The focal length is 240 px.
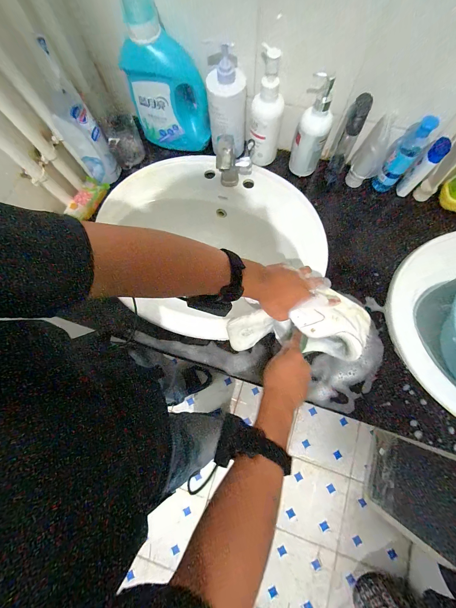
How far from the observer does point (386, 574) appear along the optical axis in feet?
3.176

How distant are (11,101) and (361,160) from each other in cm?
70.9

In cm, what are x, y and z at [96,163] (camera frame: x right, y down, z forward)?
(-29.7, -31.8, 55.3)

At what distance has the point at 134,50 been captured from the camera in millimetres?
459

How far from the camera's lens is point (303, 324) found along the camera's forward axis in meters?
0.423

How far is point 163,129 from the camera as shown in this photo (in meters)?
0.581

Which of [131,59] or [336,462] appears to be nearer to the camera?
[131,59]

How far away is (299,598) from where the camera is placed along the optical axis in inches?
39.62

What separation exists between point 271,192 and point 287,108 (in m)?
0.168

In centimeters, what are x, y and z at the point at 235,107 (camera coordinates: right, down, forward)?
(1.5, -40.2, 50.0)

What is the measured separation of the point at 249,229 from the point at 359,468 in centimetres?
118.0

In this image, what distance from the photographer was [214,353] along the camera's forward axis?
1.728 ft

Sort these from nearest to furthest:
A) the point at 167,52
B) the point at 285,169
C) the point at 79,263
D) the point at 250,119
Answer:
the point at 79,263, the point at 167,52, the point at 250,119, the point at 285,169

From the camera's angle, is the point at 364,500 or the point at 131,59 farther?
the point at 364,500

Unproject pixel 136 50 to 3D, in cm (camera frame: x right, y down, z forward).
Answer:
(-17.1, -47.4, 45.7)

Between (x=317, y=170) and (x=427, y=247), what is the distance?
11.95 inches

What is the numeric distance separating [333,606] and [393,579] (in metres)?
0.263

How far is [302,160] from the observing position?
56.5 cm

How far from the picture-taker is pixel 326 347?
0.479m

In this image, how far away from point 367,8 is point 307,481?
146.9cm

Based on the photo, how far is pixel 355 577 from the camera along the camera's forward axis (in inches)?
39.44

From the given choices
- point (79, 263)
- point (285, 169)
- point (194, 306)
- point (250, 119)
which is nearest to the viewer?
point (79, 263)

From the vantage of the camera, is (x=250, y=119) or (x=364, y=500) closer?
(x=250, y=119)
